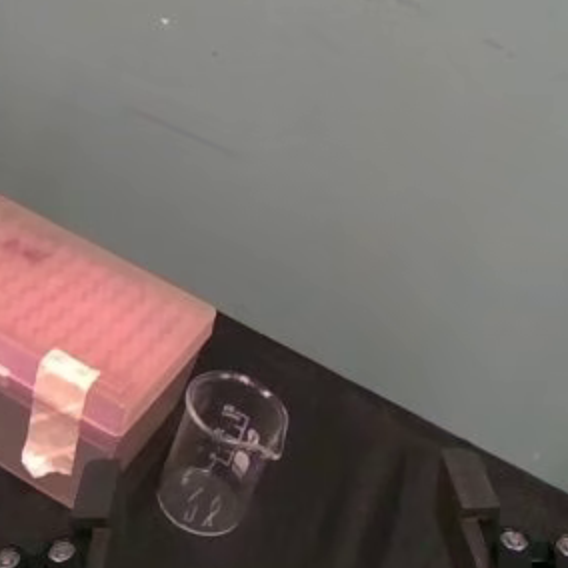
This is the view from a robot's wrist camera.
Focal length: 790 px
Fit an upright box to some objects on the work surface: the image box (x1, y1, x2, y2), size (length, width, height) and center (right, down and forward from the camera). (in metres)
glass beaker: [158, 370, 288, 536]; [0.037, 0.031, 0.046]; [-0.025, 0.065, 0.304] m

